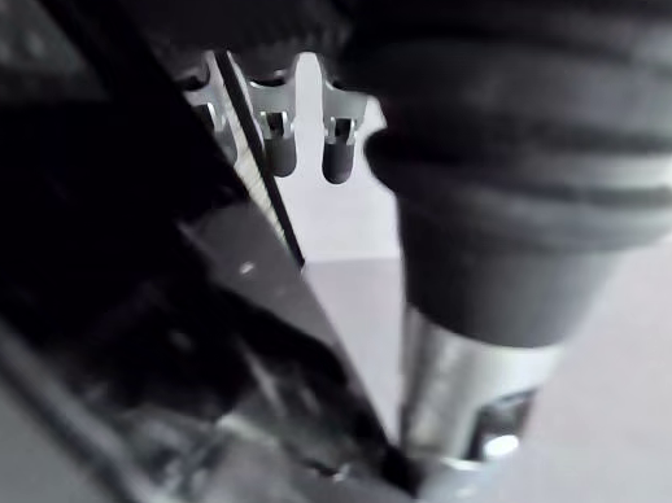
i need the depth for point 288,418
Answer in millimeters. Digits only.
64
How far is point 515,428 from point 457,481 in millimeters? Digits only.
16
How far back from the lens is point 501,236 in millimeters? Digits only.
54
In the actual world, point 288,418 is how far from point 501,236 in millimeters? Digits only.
43
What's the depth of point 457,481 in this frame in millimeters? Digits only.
79
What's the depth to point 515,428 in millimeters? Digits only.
77
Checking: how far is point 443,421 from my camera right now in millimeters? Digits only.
73
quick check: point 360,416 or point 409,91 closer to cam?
point 409,91
